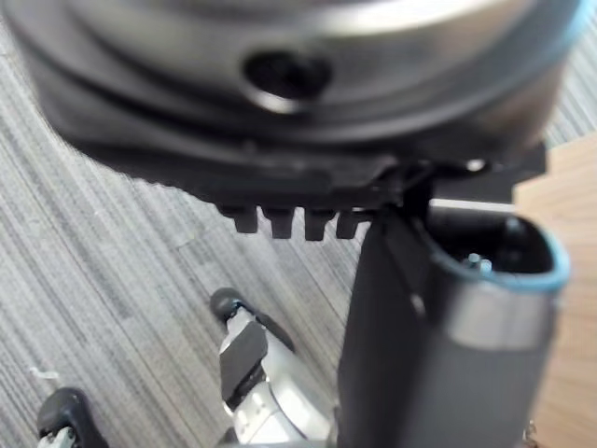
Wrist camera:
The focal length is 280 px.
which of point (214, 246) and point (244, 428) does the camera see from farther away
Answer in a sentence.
In this photo, of point (214, 246) and point (244, 428), the more distant one is point (214, 246).
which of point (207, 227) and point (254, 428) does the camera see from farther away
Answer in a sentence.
In this photo, of point (207, 227) and point (254, 428), the more distant one is point (207, 227).
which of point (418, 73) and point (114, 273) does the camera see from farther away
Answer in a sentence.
In this photo, of point (418, 73) and point (114, 273), the more distant one is point (114, 273).
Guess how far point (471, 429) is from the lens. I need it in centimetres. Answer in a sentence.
The camera sees point (471, 429) at a depth of 4.0 centimeters.
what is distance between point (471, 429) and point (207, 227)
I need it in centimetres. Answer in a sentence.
The vector from point (471, 429) to point (207, 227) has a length of 55.8 centimeters.
